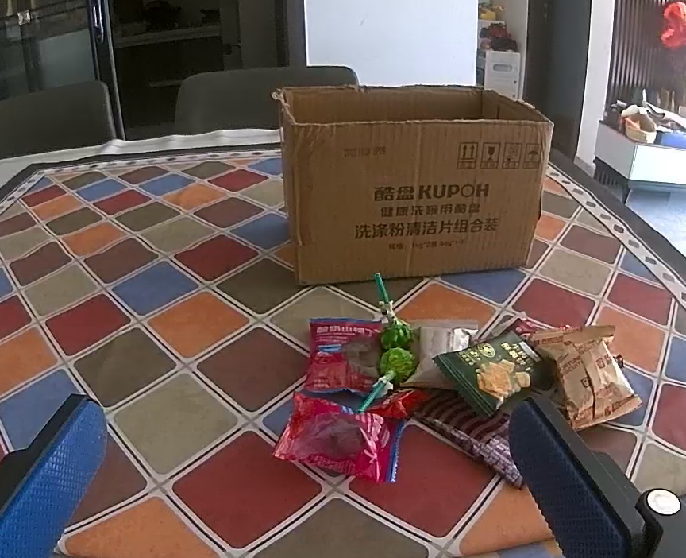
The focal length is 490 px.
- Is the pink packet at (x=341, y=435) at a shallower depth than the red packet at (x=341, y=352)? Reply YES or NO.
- YES.
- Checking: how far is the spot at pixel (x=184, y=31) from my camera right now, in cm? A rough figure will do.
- 305 cm.
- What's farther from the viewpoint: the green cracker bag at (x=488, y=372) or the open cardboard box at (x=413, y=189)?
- The open cardboard box.
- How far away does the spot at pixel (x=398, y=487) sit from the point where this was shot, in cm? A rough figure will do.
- 27 cm.
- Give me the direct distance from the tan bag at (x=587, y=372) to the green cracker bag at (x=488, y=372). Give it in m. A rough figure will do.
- 0.07 m.
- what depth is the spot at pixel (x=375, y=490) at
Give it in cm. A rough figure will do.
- 26 cm.
